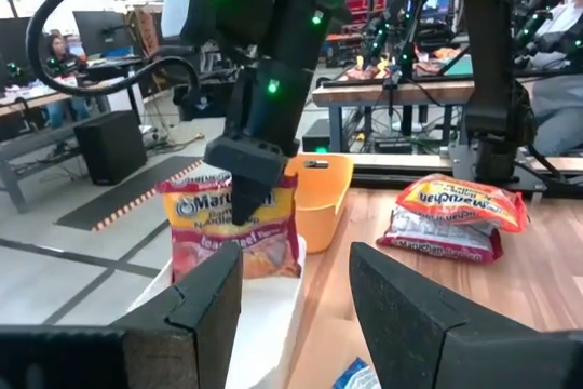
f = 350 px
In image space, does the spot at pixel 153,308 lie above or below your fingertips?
below
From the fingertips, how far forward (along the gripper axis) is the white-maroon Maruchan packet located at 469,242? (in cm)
28.9
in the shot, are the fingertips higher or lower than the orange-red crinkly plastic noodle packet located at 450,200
lower
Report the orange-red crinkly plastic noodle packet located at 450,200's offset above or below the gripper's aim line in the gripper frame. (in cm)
down: 9.4
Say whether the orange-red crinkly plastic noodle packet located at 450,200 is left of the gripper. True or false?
false
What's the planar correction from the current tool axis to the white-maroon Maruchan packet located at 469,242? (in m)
right: 0.236, down: 0.143
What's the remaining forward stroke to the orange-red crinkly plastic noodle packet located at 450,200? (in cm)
30.6
